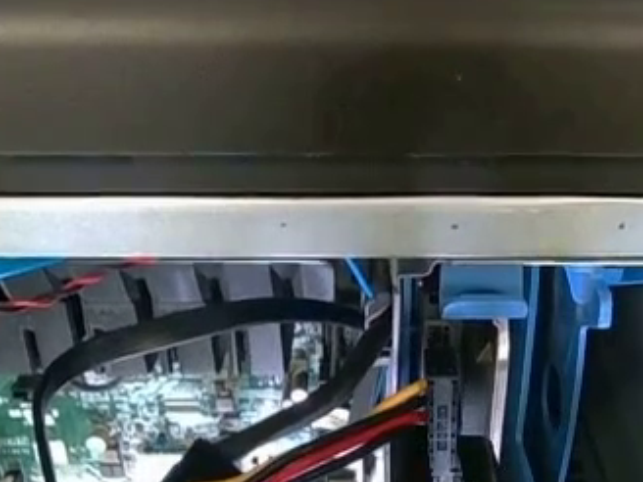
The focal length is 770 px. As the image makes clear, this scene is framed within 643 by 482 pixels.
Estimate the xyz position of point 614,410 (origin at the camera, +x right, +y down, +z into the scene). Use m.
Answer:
(0.086, 0.050, 0.219)

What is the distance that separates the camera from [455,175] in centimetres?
12.3

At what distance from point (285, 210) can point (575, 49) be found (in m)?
0.052

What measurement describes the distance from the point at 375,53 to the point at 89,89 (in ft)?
0.143

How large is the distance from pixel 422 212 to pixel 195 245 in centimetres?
3.8

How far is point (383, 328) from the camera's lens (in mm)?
182

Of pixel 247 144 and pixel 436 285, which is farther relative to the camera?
pixel 436 285

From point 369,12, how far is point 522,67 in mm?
24

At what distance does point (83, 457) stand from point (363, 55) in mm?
285

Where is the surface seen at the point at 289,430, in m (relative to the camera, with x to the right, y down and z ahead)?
(-0.007, 0.040, 0.166)

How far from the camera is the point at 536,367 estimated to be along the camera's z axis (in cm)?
21.0

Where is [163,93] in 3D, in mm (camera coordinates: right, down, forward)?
(-24, -22, 119)

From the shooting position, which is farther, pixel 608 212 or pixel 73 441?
pixel 73 441

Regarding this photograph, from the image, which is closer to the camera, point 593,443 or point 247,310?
point 247,310

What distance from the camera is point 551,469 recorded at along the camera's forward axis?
0.654 feet

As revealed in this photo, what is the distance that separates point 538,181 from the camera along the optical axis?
12.3cm

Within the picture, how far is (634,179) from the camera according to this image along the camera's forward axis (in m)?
0.122

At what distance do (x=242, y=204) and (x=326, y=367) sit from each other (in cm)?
19.2

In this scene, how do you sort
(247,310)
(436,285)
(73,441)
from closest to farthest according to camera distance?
(436,285)
(247,310)
(73,441)

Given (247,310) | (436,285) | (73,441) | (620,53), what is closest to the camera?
(620,53)

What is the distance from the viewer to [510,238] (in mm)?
127

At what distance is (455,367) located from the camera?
15.4 cm

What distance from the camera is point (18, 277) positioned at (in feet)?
0.708
